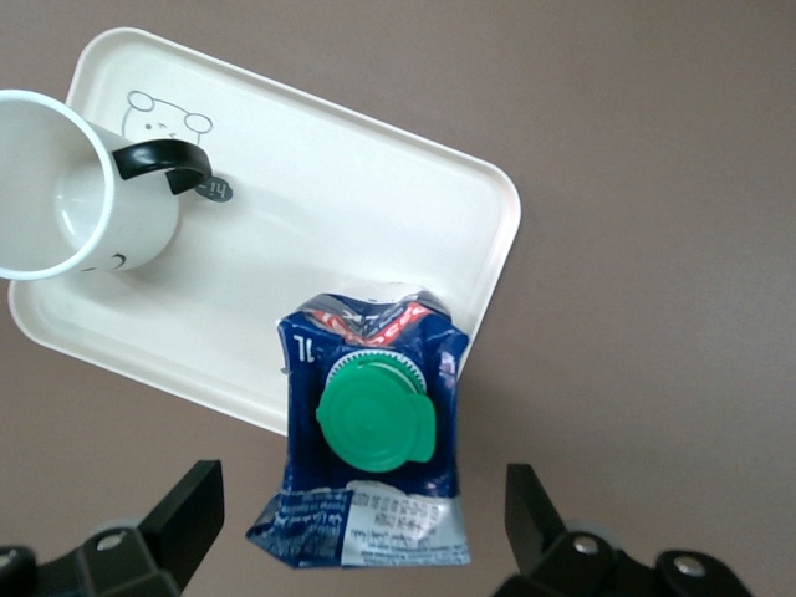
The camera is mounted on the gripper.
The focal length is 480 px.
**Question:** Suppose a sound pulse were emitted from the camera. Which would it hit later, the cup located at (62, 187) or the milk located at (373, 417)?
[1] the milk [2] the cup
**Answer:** [2] the cup

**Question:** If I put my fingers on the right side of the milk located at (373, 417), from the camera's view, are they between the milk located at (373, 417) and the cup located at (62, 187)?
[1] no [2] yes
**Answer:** [1] no

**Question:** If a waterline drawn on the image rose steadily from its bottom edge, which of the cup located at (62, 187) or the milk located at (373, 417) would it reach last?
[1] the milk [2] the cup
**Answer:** [2] the cup

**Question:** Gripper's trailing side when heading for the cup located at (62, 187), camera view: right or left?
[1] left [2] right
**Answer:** [2] right

